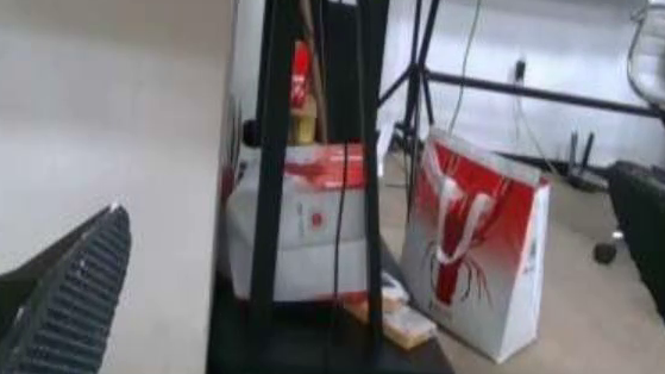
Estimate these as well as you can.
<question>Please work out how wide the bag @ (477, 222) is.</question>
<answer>Close to 29.8 centimeters.</answer>
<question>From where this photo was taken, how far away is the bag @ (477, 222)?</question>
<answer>It's roughly 120.8 centimeters from the lens.</answer>
